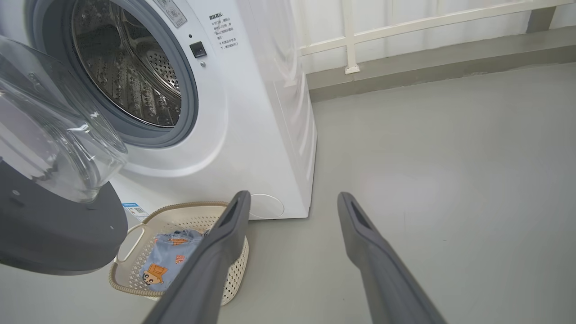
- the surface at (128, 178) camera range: 59 cm
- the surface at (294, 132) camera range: 54 cm
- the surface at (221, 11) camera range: 30 cm
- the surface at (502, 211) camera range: 50 cm
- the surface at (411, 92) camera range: 99 cm
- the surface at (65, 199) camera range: 29 cm
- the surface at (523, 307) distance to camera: 37 cm
